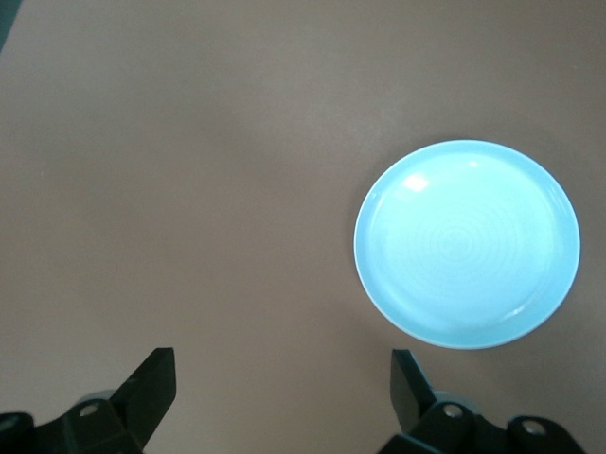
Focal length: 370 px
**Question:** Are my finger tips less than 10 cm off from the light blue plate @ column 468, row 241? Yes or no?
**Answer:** no

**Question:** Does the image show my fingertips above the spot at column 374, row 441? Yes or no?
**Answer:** yes

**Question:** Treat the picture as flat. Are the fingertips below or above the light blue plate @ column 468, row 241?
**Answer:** below

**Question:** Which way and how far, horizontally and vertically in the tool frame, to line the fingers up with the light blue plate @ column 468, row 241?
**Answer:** 15.8 cm right and 3.7 cm up

